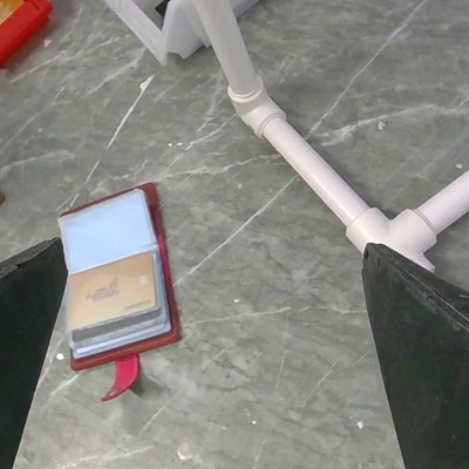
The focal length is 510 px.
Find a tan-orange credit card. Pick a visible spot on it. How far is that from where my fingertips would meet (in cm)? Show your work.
Where the fingertips would meet: at (211, 252), depth ≈ 14.9 cm
Tan-orange credit card: at (113, 290), depth ≈ 45.7 cm
Ahead = object depth − fingertip depth = 45.7 − 14.9 = 30.8 cm
Right of the fingertips ≈ -10.0 cm
Down from the fingertips ≈ 7.2 cm
Total distance = √(ahead² + right² + down²) = √(30.8² + (-10.0)² + 7.2²) = 33.2 cm
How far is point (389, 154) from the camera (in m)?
0.448
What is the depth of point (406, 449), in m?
0.112
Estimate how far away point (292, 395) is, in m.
0.389
